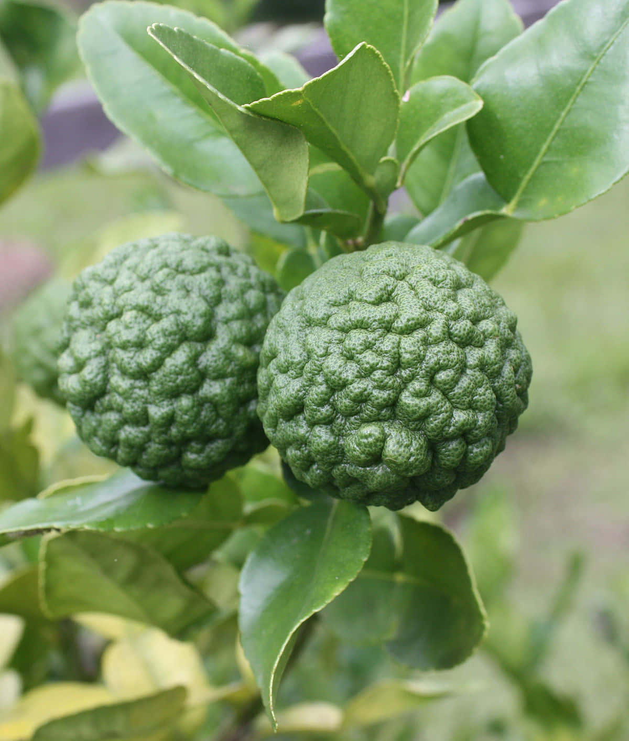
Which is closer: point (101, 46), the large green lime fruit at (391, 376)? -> The large green lime fruit at (391, 376), it seems.
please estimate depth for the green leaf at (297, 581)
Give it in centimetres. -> Around 27.7 centimetres.
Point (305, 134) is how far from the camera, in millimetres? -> 260 millimetres from the camera.
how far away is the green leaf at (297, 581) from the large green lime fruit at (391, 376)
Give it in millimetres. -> My estimate is 58 millimetres.
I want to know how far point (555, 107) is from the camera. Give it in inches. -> Point (555, 107) sits about 10.9 inches away.
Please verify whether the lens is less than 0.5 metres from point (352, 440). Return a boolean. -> true
